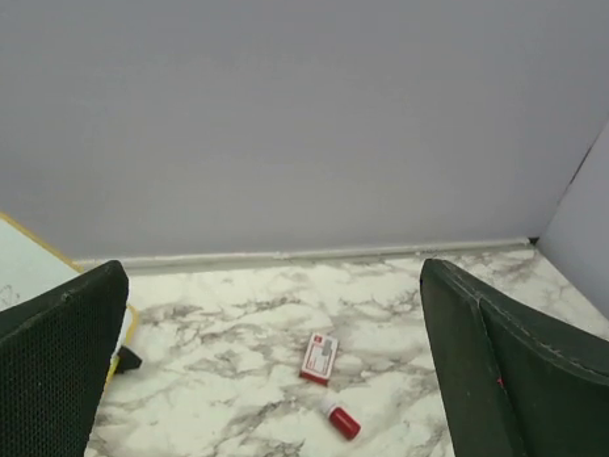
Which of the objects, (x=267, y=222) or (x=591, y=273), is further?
(x=591, y=273)

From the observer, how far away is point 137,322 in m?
0.64

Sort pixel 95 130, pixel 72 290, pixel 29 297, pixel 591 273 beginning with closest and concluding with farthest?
pixel 72 290, pixel 29 297, pixel 95 130, pixel 591 273

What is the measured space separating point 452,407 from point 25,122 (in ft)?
1.97

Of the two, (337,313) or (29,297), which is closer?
(29,297)

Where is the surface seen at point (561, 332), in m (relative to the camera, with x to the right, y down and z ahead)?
(0.045, 0.018, 0.091)

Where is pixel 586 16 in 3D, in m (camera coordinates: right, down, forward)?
(0.414, -0.312, 0.742)

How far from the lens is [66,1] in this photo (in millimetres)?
514

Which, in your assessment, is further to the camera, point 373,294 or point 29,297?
point 373,294

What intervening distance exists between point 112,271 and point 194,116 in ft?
1.75

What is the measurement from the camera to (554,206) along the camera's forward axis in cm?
101.1

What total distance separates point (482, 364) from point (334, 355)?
22.58 inches

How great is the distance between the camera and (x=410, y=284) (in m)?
0.84

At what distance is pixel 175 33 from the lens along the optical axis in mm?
570

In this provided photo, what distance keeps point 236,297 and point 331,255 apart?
0.637 ft

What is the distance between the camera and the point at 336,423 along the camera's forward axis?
0.59 m

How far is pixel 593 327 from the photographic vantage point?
2.781ft

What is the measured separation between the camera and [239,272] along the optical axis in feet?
2.52

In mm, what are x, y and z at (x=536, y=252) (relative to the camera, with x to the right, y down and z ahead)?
(446, 46, 993)

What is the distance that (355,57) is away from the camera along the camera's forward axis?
662 millimetres

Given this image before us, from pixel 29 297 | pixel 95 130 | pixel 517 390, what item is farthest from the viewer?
pixel 95 130

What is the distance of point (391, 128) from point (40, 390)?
0.71 meters

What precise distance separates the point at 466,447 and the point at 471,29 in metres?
0.69
